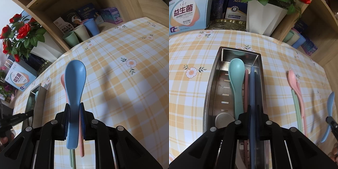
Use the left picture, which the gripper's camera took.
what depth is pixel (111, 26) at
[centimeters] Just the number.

41.6

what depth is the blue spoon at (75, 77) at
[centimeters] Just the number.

13.4

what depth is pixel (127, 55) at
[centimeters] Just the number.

21.1

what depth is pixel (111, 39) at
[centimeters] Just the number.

29.8

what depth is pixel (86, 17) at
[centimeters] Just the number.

48.1

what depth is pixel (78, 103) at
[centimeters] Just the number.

12.0

